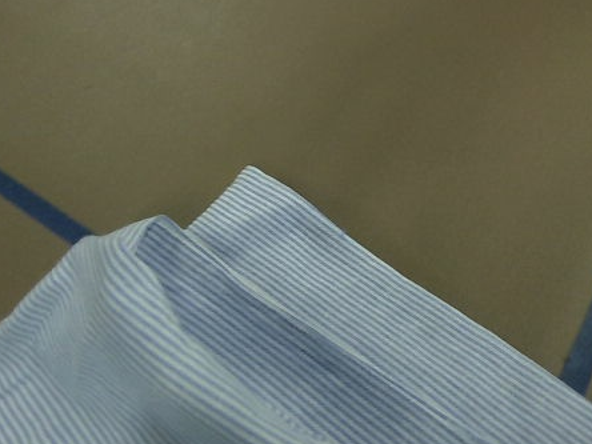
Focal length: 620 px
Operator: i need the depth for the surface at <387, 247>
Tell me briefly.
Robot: Around 10.1 inches.
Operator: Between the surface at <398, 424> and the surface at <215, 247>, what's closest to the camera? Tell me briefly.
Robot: The surface at <398, 424>, it seems.
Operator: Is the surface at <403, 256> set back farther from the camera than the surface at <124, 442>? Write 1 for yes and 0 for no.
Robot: 1
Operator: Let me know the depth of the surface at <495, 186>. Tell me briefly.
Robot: Approximately 10.3 inches.
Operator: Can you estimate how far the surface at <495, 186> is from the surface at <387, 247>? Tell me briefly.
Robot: The distance is about 2.1 inches.
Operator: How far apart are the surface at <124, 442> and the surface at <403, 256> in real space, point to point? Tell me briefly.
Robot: My estimate is 4.9 inches.
